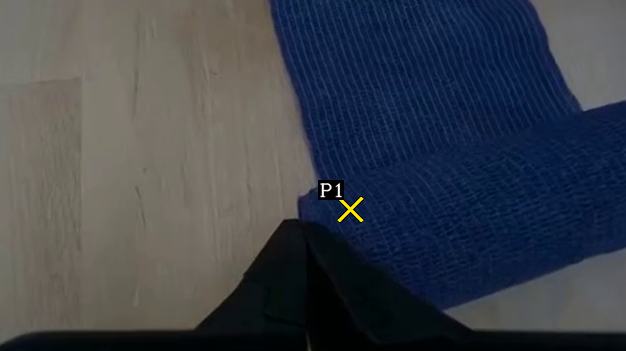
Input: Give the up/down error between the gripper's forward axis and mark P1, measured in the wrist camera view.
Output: 4 mm up
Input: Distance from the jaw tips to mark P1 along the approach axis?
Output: approximately 10 mm
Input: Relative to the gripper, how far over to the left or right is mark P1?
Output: 13 mm right
